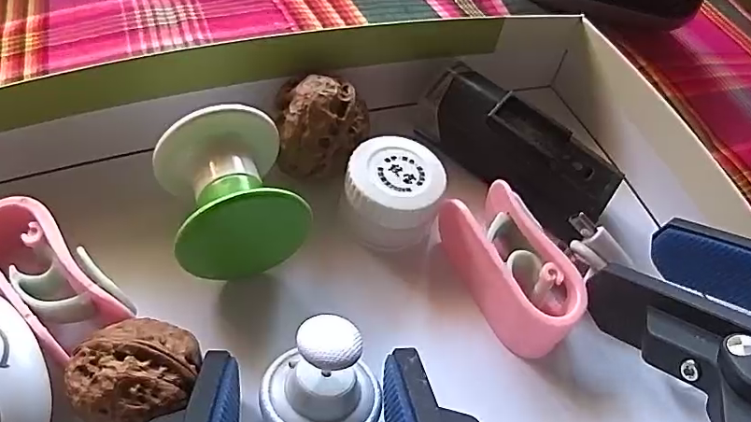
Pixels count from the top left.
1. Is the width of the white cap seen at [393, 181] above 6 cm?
nope
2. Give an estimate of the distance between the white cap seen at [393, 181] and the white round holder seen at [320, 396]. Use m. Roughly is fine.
They're about 0.06 m apart.
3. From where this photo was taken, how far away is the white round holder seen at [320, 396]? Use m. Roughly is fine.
Around 0.11 m.
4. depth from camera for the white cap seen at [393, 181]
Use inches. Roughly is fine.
Somewhere near 6 in.
